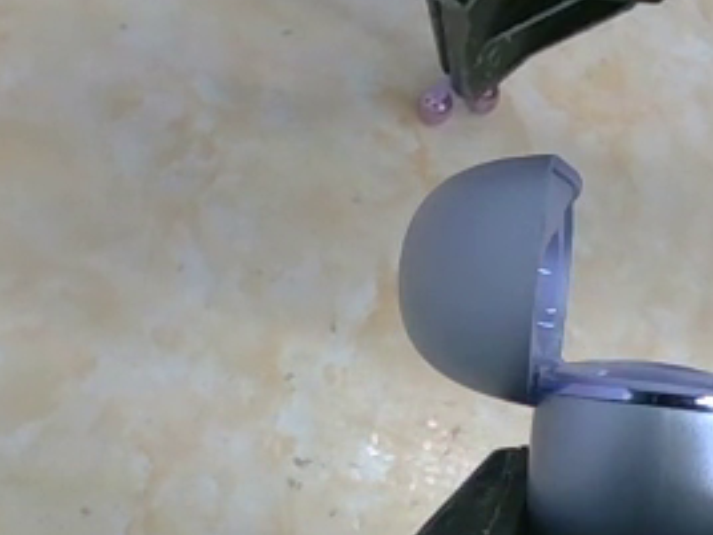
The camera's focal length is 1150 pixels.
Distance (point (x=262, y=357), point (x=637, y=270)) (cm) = 13.7
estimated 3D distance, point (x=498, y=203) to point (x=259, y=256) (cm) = 28.1
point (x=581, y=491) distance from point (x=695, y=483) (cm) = 1.1
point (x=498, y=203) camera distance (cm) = 12.0
